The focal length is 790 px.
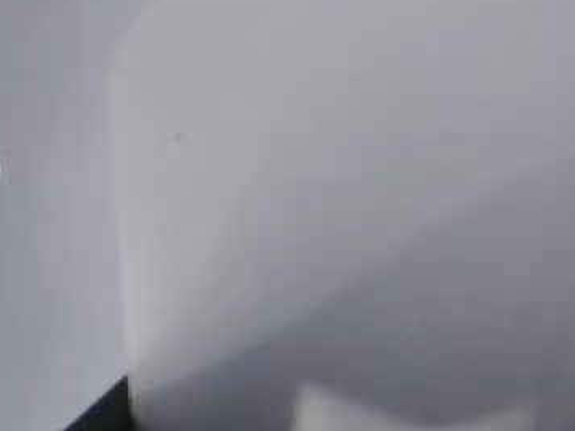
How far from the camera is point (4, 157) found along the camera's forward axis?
0.694 ft

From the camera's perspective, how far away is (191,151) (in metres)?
0.091

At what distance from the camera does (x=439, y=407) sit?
9.5 cm

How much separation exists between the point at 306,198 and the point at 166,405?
0.031 metres

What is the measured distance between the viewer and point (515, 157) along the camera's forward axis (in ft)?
0.291

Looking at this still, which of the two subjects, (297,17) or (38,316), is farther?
(38,316)

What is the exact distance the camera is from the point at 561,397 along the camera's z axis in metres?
0.094

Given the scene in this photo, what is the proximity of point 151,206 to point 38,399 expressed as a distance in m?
0.152

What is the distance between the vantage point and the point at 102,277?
8.45 inches

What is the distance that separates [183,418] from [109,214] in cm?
11.9

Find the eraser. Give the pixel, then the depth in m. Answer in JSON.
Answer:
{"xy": [391, 211], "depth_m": 0.090}

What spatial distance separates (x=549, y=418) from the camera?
95 mm

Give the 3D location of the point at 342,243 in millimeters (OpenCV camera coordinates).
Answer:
(6, 3, 92)

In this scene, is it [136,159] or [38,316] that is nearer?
[136,159]

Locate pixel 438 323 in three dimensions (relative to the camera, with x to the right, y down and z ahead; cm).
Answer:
(1.8, 1.3, 9.3)

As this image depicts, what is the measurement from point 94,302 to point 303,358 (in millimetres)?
132

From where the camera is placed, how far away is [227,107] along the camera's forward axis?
0.090 metres
